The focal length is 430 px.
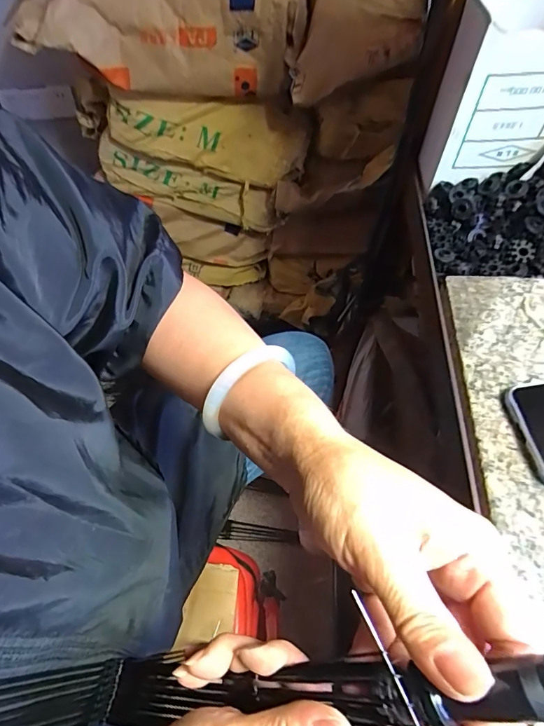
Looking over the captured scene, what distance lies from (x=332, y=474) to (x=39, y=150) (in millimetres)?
240

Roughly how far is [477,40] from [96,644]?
1.794ft

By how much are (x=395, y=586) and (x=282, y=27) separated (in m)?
0.919

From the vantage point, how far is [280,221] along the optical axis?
1.099 m

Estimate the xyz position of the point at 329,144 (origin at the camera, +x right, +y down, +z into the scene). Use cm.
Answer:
(10.9, -47.3, 102.4)

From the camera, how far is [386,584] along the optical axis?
0.159 metres

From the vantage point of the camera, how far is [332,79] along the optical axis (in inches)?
34.50

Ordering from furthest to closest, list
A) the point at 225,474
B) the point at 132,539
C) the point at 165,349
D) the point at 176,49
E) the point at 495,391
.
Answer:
1. the point at 176,49
2. the point at 225,474
3. the point at 495,391
4. the point at 165,349
5. the point at 132,539

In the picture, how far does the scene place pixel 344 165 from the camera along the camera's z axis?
1.062 m

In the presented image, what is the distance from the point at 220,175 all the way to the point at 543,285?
32.27 inches

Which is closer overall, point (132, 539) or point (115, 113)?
point (132, 539)

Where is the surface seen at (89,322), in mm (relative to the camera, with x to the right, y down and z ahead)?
(-124, -25, 271)

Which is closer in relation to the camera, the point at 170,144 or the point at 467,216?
the point at 467,216

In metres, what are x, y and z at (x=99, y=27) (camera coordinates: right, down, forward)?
(-0.335, -0.621, 0.822)

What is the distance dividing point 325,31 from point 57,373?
87.7 cm

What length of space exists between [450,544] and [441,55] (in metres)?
0.467

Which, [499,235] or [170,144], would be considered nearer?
[499,235]

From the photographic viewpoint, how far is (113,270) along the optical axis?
252 mm

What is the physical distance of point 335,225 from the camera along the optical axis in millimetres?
1139

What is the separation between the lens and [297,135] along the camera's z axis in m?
1.038

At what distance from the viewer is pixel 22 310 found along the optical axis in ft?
0.651

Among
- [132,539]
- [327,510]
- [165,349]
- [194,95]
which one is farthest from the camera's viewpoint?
[194,95]

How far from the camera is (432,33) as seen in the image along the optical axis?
453mm
